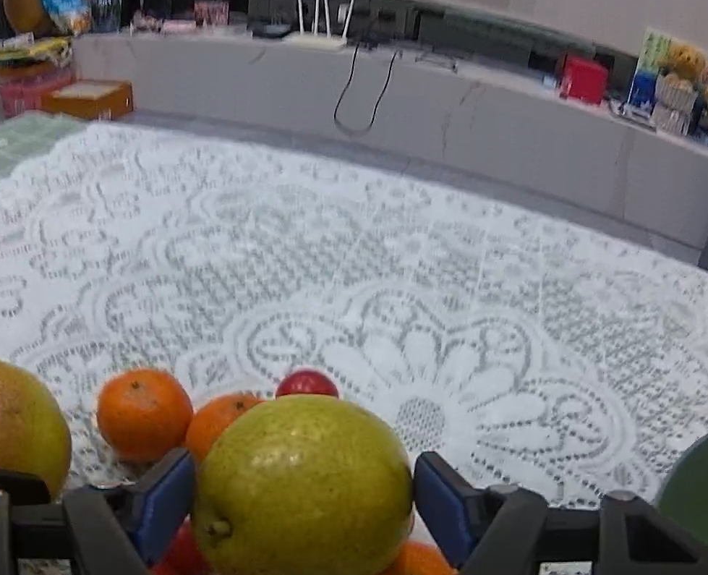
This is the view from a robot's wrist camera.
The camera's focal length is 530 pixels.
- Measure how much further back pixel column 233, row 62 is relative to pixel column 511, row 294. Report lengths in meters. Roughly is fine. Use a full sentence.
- From the viewpoint, pixel column 233, row 62 is farther than pixel column 511, row 294 by approximately 1.3 metres.
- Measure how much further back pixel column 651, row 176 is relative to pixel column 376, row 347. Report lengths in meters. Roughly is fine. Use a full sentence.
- From the viewpoint, pixel column 651, row 176 is farther than pixel column 376, row 347 by approximately 1.1 metres.
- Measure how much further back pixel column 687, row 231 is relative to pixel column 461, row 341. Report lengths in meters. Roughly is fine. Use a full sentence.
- From the viewpoint, pixel column 687, row 231 is farther than pixel column 461, row 341 by approximately 1.2 metres.
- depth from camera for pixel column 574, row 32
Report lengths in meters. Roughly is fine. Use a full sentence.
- Pixel column 574, row 32 has a depth from the camera of 1.5 metres.
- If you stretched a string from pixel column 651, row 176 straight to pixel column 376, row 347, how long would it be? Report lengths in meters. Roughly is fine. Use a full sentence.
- The straight-line distance between pixel column 651, row 176 and pixel column 376, row 347 is 1.5 metres.
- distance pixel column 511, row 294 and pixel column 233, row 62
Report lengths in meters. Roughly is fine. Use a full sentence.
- The straight-line distance between pixel column 511, row 294 and pixel column 233, row 62 is 1.6 metres.
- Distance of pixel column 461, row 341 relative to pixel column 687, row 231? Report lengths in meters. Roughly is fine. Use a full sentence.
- distance from pixel column 687, row 231 to pixel column 461, row 341 is roughly 1.6 metres
